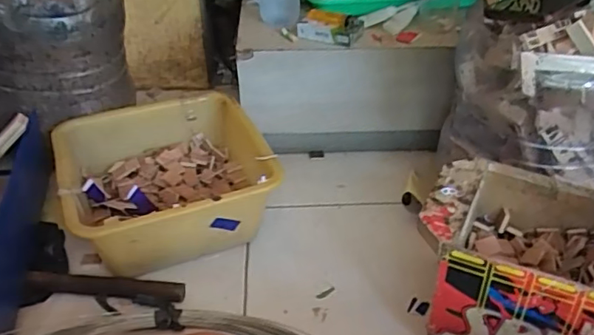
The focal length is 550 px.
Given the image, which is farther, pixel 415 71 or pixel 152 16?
pixel 152 16

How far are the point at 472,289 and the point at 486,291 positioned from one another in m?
0.014

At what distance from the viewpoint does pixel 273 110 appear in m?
0.906

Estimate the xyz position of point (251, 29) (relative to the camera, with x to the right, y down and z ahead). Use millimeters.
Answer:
(-74, -223, 898)

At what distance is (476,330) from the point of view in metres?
0.570

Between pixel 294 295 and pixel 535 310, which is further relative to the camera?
pixel 294 295

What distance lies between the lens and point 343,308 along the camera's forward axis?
27.32 inches

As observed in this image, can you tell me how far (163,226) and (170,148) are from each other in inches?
9.00

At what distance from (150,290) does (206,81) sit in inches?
21.89

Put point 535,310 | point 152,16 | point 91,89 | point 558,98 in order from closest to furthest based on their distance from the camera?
1. point 535,310
2. point 558,98
3. point 91,89
4. point 152,16

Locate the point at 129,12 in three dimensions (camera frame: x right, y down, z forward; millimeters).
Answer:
(-317, -292, 1052)

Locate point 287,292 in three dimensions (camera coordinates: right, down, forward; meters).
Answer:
(-0.013, 0.162, 0.713)

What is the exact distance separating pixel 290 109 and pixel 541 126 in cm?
39.7

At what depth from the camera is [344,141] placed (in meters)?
0.952

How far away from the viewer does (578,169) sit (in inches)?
26.51

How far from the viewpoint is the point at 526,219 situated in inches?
25.59

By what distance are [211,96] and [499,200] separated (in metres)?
0.454

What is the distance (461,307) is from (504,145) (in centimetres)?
29.5

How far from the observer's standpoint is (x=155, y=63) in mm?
1094

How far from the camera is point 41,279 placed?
708mm

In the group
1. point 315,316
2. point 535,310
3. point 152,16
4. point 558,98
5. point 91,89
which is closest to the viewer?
point 535,310

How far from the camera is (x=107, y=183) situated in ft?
2.739

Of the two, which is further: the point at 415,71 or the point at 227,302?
the point at 415,71
